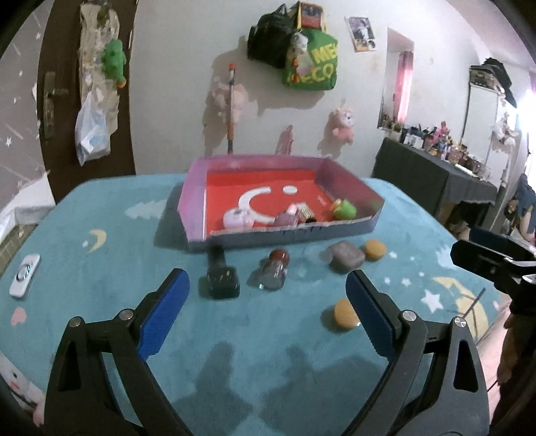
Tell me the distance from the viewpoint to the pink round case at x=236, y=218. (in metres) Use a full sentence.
The pink round case at x=236, y=218 appears at a camera distance of 0.299 m.
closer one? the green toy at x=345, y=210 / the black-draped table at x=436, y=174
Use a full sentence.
The nearer to the camera, of the green toy at x=345, y=210 and the black-draped table at x=436, y=174, is the green toy.
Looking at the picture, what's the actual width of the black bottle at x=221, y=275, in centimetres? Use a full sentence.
The span of the black bottle at x=221, y=275 from edge to edge is 3.5 cm.
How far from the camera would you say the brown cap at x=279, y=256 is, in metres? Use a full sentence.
Relative to the camera, the brown cap at x=279, y=256 sits at a depth of 0.251 m.
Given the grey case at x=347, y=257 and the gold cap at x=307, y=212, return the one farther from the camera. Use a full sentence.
Between the grey case at x=347, y=257 and the gold cap at x=307, y=212, the object deeper in the scene is the gold cap.
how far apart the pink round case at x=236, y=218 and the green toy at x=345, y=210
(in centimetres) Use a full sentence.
The actual distance between the pink round case at x=236, y=218 and the green toy at x=345, y=210 is close to 18.8 cm.
